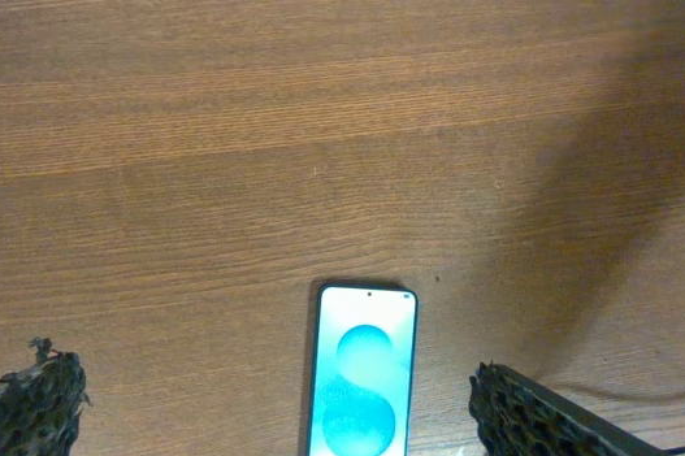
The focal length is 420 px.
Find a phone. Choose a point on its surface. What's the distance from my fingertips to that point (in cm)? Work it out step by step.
Where the fingertips would meet: at (282, 383), depth ≈ 9.5 cm
Phone: at (365, 331), depth ≈ 31.8 cm
Ahead = object depth - fingertip depth = 31.8 - 9.5 = 22.3 cm
Right of the fingertips ≈ 6.1 cm
Down from the fingertips ≈ 4.0 cm
Straight-line distance = sqrt(ahead^2 + right^2 + down^2) = sqrt(22.3^2 + 6.1^2 + 4.0^2) = 23.5 cm
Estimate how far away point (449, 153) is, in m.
0.339
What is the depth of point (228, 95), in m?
0.320
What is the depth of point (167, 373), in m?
0.309
